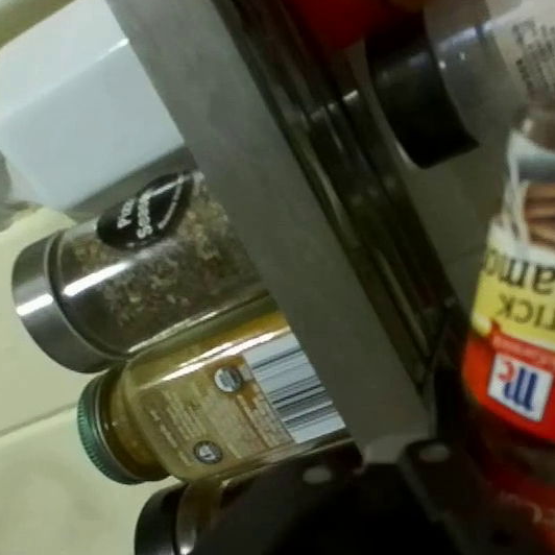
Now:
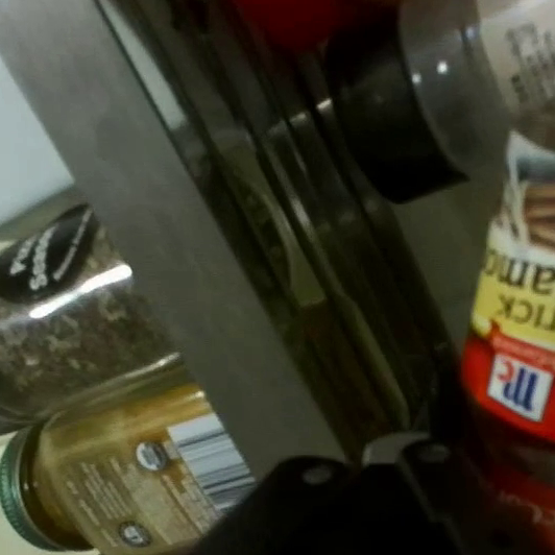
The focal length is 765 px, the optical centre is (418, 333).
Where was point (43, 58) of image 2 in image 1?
[169, 49]
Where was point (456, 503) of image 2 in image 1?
on the gripper
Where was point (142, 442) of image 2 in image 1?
[220, 368]
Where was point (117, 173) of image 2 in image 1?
[223, 137]
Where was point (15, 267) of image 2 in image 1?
[121, 222]
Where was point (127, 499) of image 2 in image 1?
[204, 420]
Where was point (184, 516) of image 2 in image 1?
[253, 431]
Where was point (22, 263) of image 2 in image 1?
[127, 219]
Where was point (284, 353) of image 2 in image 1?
[352, 275]
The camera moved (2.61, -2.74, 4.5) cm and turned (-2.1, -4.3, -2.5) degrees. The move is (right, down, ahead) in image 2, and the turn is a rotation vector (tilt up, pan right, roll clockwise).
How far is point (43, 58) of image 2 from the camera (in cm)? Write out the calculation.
Same point in image 1: (169, 49)
Lens distortion: small
Without the rotation = (169, 49) rotated by (2.1, 4.3, 2.5) degrees = (241, 14)
Disparity in x = 241 - 43 = 198 px
Pixels from centre = 241 - 418 = -177 px
Depth = (focal length * move right - pixels from centre * move ahead) / disparity = (765 * 2.61 - (-177) * 4.5) / 198 = (1996.65 - (-796.5)) / 198 = 2793.15 / 198 = 14.1 cm
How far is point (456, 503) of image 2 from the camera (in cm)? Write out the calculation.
Same point in image 1: it moves with the camera, so can't triangulate
Estimated depth ~ 10.5 cm
